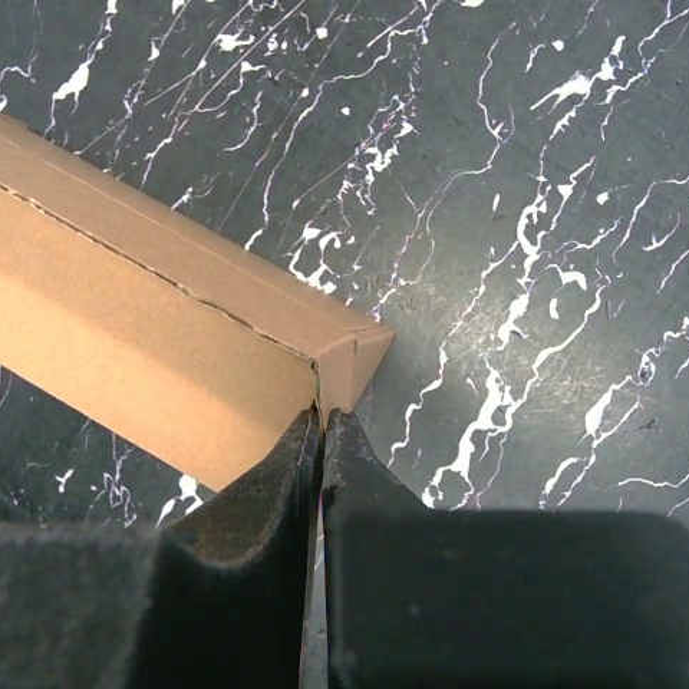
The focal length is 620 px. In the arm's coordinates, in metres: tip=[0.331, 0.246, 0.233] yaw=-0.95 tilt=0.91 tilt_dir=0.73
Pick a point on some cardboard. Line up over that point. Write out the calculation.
Cardboard: at (94, 290)
Spot straight below the gripper: (385, 390)
Gap right in the picture ≈ -0.073 m
Gap up in the picture ≈ 0.036 m
Picture right, in the arm's axes = (cos(yaw), sin(yaw)) = (cos(-0.95), sin(-0.95)) = (0.582, -0.813)
Picture up, in the arm's axes = (-sin(yaw), cos(yaw)) = (0.813, 0.582)
Move = gap right * picture right + gap up * picture up = -0.073 * (0.582, -0.813) + 0.036 * (0.813, 0.582) = (-0.013, 0.080) m
New position = tip + move = (0.331, 0.246) + (-0.013, 0.080) = (0.318, 0.326) m
Length of the move = sqrt((-0.013)^2 + 0.080^2) = 0.081 m
Lined up already (within 0.02 m)? 0.081 >= 0.02, so no
